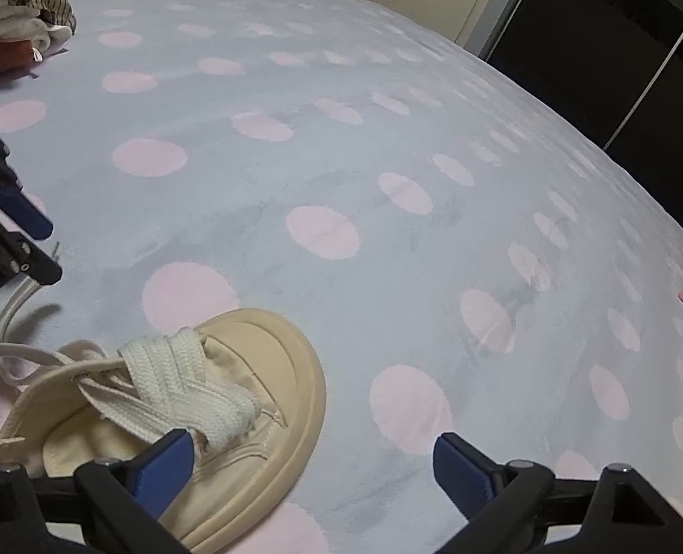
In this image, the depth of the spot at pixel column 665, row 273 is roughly 0.816 m.
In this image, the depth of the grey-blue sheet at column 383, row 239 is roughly 0.452 m.
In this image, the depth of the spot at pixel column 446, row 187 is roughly 0.587 m.
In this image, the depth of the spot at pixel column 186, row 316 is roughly 0.307 m.
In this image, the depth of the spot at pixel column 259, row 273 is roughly 0.359 m.
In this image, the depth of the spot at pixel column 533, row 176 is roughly 0.776 m.
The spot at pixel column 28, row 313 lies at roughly 0.261 m from the camera.
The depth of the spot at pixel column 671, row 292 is 0.752 m.
